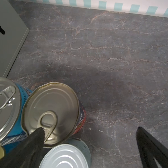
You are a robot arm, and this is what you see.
<question>Should the TCP slide left or right to align with the navy can at [51, 107]? Format: JSON</question>
<answer>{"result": "left"}</answer>
<question>Determine if the end effector, advanced 0.02 meters along its pointing direction, would still be short of the navy can at [51, 107]. Format: JSON</question>
<answer>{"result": true}</answer>
